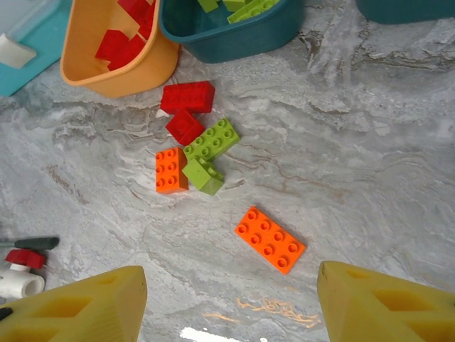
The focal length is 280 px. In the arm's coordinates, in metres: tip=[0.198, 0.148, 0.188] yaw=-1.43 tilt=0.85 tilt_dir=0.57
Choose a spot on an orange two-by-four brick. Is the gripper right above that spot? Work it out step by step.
Orange two-by-four brick: at (263, 234)
Going straight down, the gripper lands at: (316, 265)
Gap right in the picture ≈ -0.043 m
Gap up in the picture ≈ 0.028 m
Picture right, in the arm's axes = (cos(yaw), sin(yaw)) = (cos(-1.43), sin(-1.43)) = (0.140, -0.990)
Picture up, in the arm's axes = (-sin(yaw), cos(yaw)) = (0.990, 0.140)
Move = gap right · picture right + gap up · picture up = -0.043 · (0.140, -0.990) + 0.028 · (0.990, 0.140) = (0.022, 0.046) m
Goal = tip + move = (0.198, 0.148) + (0.022, 0.046) = (0.220, 0.194) m
Length of the move = √(0.022² + 0.046²) = 0.051 m
Lined up (within 0.02 m)? 0.051 ≥ 0.02, so no
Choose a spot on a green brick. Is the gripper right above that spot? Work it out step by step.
Green brick: at (220, 137)
Going straight down, the gripper lands at: (316, 265)
Gap right in the picture ≈ -0.085 m
Gap up in the picture ≈ 0.134 m
Picture right, in the arm's axes = (cos(yaw), sin(yaw)) = (cos(-1.43), sin(-1.43)) = (0.140, -0.990)
Picture up, in the arm's axes = (-sin(yaw), cos(yaw)) = (0.990, 0.140)
Move = gap right · picture right + gap up · picture up = -0.085 · (0.140, -0.990) + 0.134 · (0.990, 0.140) = (0.121, 0.103) m
Goal = tip + move = (0.198, 0.148) + (0.121, 0.103) = (0.319, 0.251) m
Length of the move = √(0.121² + 0.103²) = 0.159 m
Lined up (within 0.02 m)? 0.159 ≥ 0.02, so no
